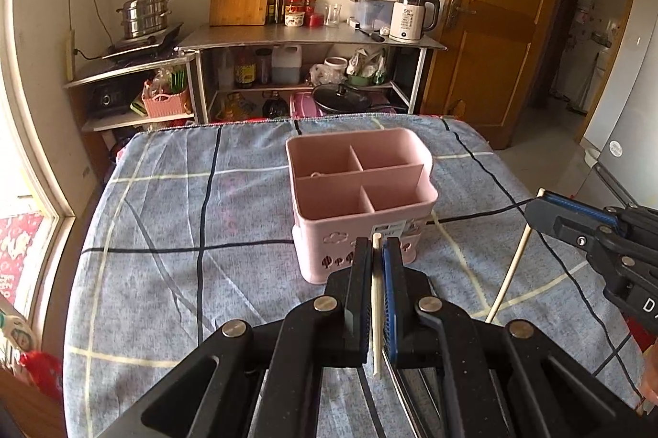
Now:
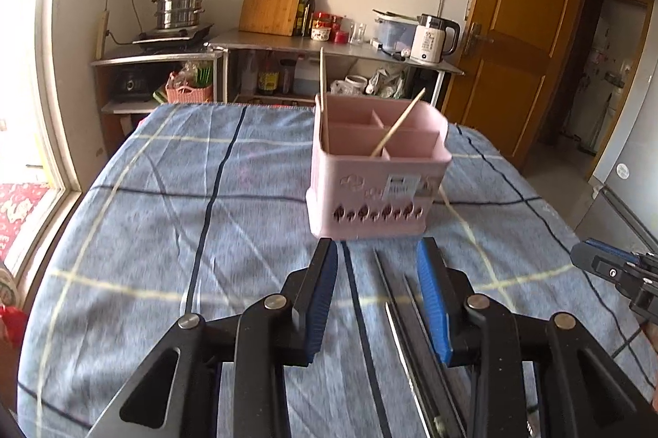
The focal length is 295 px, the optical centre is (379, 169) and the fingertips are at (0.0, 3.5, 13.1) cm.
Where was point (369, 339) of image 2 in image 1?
[368, 383]
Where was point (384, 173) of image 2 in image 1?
[368, 225]
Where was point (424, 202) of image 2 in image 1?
[413, 238]
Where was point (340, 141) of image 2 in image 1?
[319, 195]
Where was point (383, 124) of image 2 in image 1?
[362, 166]
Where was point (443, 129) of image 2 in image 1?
[427, 160]
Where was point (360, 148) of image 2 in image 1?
[340, 198]
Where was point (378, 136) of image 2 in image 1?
[358, 180]
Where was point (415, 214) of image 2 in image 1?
[404, 249]
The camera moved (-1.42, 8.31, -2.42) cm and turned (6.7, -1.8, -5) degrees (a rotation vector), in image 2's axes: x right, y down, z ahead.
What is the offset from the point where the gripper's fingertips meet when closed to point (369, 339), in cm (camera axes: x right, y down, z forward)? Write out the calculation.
Match in image 1: (368, 383)
Lens distortion: too large to triangulate
Estimated depth ~ 23.4 cm
Right of the camera ~ -0.9 cm
Down from the camera ~ 15.2 cm
From the fingertips = (right, down, depth) - fingertips = (-0.9, 15.2, 23.4) - (0.0, 3.5, 13.1) = (-0.9, 11.7, 10.3) cm
Would closing now pinch that exact spot? no
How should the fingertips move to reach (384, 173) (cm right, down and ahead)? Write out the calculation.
Match in image 1: (368, 225)
Lens distortion: small
With the camera's turn undone = (368, 225) rotated by (-6.7, 1.8, 5) degrees = (371, 261)
Parallax in y = 261 - 173 = 88 px
Pixels from centre = 261 - 169 = 92 px
Depth = (focal length * move down - pixels from centre * move ahead) / parallax = (295 * 8.31 - 92 * (-2.42)) / 88 = (2451.45 - (-222.64)) / 88 = 2674.09 / 88 = 30.4 cm
Right of the camera = (x - centre x) * depth / focal length = (384 - 379) * 30.4 / 295 = 0.5 cm
Down from the camera = (y - centre y) * depth / focal length = (173 - 169) * 30.4 / 295 = 0.4 cm
From the fingertips = (right, down, depth) - fingertips = (0.5, 0.4, 30.4) - (0.0, 3.5, 13.1) = (0.5, -3.1, 17.3) cm
Would closing now pinch that exact spot? no
